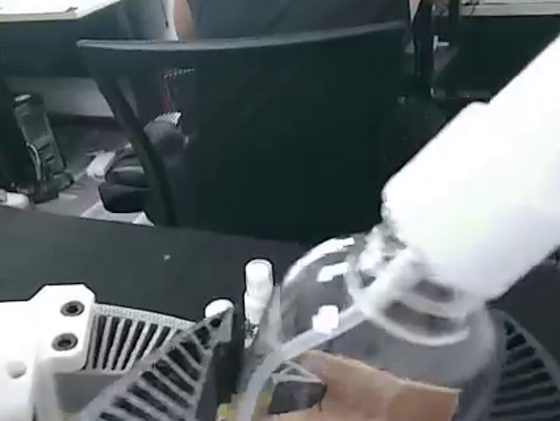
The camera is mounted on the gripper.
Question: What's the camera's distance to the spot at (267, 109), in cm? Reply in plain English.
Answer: The depth of the spot at (267, 109) is 83.6 cm.

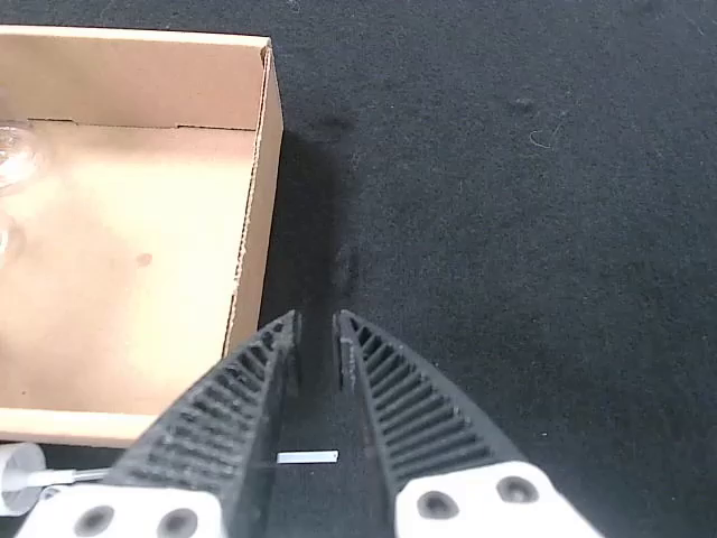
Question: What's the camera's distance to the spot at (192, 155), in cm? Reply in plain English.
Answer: The depth of the spot at (192, 155) is 23.6 cm.

